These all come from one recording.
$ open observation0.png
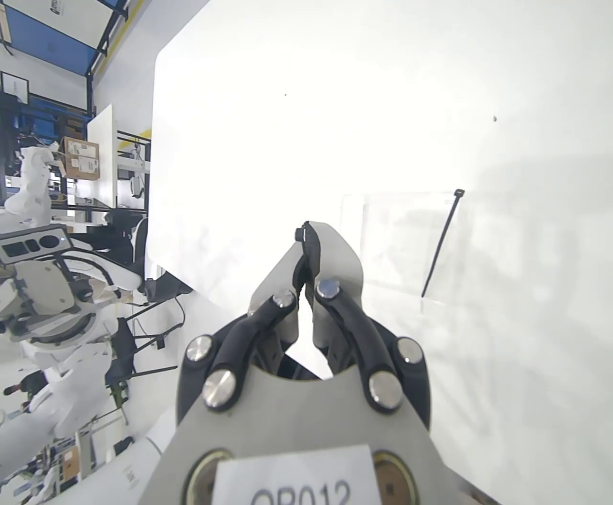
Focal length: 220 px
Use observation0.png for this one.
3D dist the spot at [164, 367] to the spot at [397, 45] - 361 cm.
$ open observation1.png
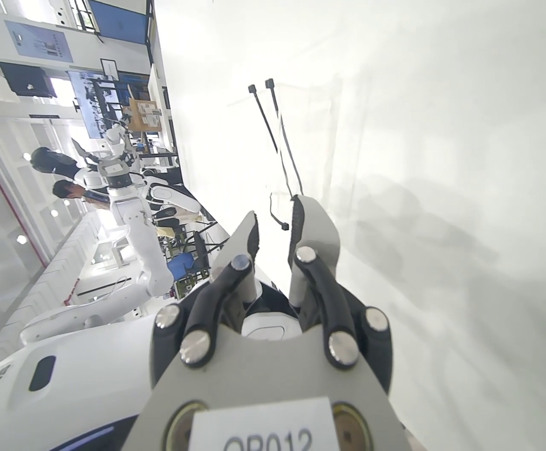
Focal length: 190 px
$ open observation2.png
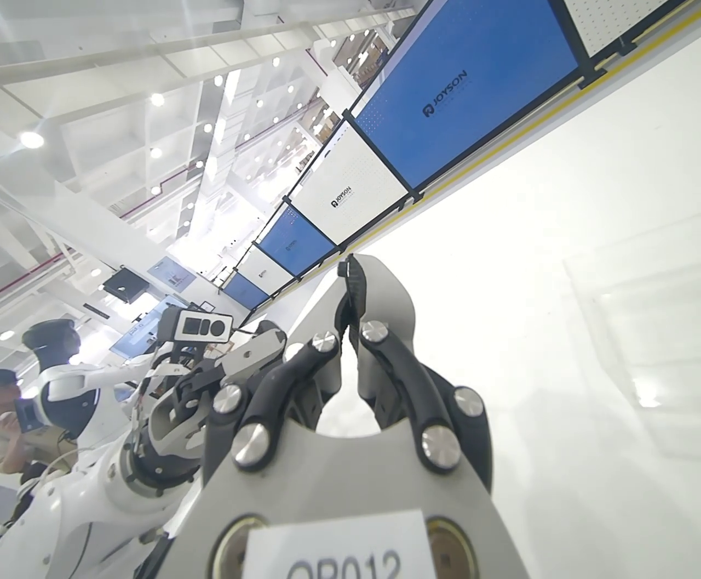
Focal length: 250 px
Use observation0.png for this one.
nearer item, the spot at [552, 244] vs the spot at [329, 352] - The spot at [329, 352].
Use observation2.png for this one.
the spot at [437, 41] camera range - 138 cm.
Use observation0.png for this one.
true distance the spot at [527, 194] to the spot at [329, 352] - 18 cm.
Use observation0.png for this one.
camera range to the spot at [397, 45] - 21 cm.
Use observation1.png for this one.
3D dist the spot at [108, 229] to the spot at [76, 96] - 268 cm.
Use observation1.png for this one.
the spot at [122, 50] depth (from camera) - 338 cm.
